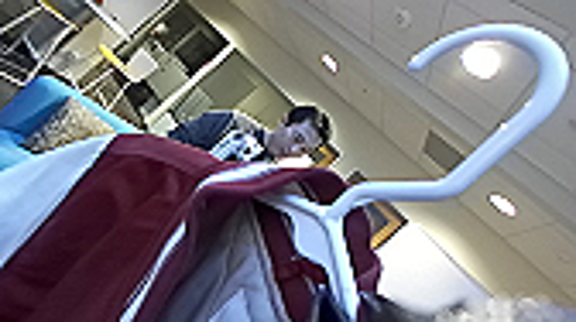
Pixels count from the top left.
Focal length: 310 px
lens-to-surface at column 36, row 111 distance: 1.6 m.
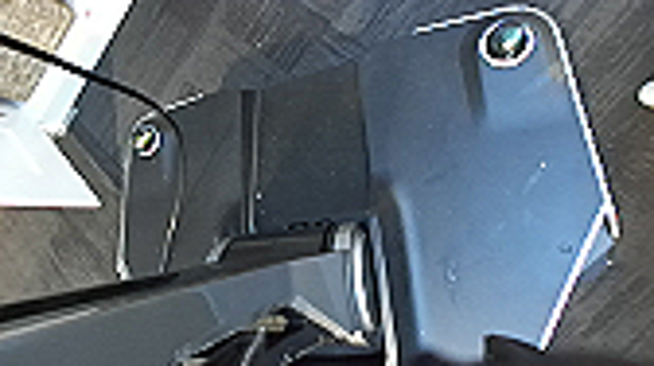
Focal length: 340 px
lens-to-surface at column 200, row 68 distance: 0.9 m.
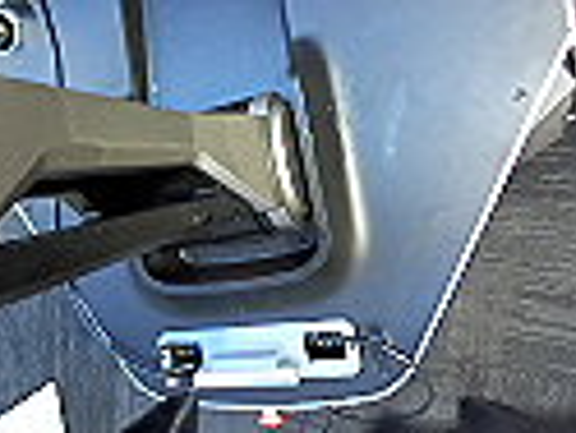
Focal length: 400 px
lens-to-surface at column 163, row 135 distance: 0.2 m.
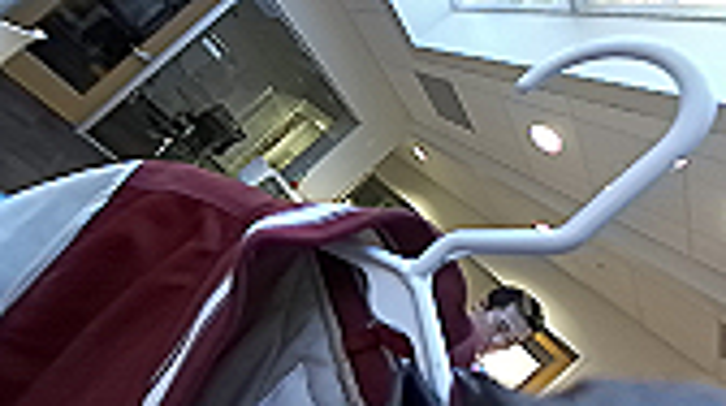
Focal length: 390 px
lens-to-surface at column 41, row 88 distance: 3.2 m.
